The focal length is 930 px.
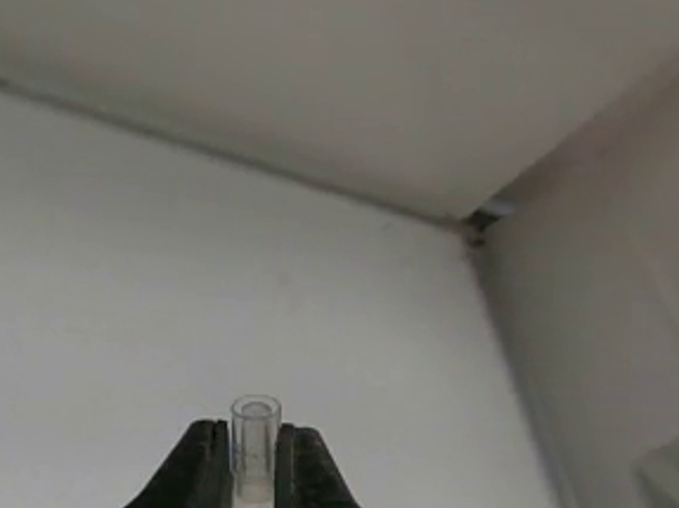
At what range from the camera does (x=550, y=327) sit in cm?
98.6

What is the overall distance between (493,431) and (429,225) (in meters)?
0.23

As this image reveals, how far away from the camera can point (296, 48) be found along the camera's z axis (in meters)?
0.76

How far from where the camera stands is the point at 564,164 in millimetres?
1031

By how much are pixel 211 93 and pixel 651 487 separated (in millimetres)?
572

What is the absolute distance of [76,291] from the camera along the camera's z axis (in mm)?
627

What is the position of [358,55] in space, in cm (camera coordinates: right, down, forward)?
(1.5, -16.1, 77.6)

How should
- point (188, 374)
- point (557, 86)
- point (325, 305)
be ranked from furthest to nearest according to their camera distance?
point (557, 86)
point (325, 305)
point (188, 374)

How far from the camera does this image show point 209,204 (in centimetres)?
76.4

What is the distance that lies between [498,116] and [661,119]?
7.26 inches

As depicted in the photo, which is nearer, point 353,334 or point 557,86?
point 353,334

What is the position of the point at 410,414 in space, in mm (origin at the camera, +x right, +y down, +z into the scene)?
(59, 136, 775)

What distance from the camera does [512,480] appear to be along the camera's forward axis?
0.81m

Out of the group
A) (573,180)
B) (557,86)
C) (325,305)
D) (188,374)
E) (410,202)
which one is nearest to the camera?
(188,374)

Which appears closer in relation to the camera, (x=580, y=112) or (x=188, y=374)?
(x=188, y=374)

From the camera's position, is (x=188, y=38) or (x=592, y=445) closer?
(x=188, y=38)

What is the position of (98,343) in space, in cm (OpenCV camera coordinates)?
(-16.2, 6.0, 61.3)

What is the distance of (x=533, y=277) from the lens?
1.02 metres

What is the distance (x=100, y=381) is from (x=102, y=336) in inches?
1.40

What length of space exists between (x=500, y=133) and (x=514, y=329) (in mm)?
213

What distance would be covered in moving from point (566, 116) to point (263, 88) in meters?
0.30

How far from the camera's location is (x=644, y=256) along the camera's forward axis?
3.057ft

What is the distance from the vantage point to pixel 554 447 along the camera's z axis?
91.6 cm
